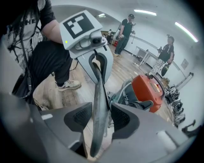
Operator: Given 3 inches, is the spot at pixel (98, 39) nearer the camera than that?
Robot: No.
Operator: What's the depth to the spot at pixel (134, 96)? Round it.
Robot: It's 8 inches away.
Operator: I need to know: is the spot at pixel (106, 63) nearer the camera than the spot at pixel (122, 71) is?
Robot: Yes.
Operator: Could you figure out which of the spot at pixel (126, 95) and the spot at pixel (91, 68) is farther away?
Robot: The spot at pixel (126, 95).
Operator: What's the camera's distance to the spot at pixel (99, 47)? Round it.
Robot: It's about 5 inches away.
